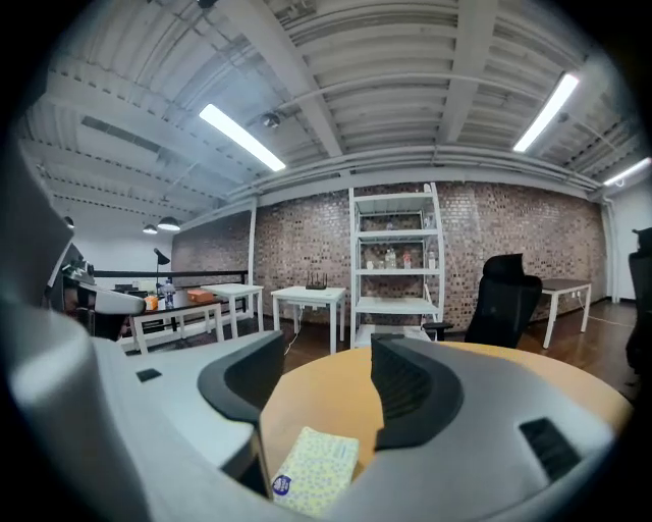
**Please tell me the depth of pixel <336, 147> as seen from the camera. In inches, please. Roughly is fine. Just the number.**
65

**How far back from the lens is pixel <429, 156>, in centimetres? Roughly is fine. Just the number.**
152

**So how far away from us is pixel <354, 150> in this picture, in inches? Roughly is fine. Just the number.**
80

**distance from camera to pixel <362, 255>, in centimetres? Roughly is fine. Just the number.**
209

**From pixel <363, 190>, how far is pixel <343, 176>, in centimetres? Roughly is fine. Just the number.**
40

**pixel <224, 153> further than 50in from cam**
yes

